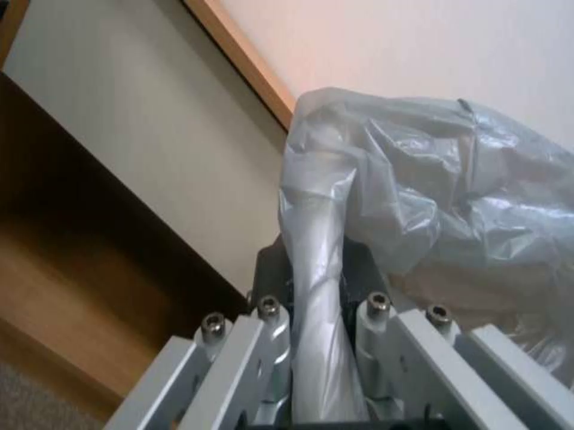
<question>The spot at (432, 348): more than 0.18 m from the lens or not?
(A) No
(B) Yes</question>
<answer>A</answer>
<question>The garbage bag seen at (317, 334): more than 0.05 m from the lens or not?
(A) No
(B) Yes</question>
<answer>B</answer>
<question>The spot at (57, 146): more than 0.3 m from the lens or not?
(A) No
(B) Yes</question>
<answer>B</answer>
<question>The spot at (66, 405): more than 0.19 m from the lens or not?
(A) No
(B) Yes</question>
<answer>B</answer>
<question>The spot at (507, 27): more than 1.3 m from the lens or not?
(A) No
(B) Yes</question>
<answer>A</answer>
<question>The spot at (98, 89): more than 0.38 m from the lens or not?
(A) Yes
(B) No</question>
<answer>B</answer>
